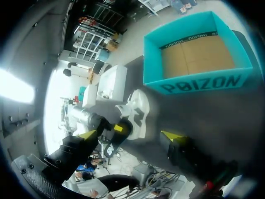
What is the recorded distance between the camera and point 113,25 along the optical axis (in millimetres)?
3165

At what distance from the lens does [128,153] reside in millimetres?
1592

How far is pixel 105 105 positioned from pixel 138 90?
1.787ft

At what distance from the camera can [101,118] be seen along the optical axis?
45.2 centimetres

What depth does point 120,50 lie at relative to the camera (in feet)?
8.744

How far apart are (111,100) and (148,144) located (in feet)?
1.601

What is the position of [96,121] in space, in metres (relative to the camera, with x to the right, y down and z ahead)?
(-0.180, 0.122, 0.450)

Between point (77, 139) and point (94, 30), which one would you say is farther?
point (94, 30)

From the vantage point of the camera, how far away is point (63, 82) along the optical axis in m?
3.528

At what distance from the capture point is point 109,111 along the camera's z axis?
0.831 meters

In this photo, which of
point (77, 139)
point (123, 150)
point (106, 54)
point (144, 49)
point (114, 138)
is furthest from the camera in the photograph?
point (106, 54)

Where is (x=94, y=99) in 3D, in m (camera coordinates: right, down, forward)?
(-0.531, -0.010, 1.251)

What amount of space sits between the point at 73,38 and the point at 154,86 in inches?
232.94

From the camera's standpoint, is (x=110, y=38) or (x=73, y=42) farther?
(x=73, y=42)

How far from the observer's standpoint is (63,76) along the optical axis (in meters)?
3.536

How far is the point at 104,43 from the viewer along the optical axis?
3452mm

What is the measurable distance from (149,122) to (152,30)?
7.417 feet
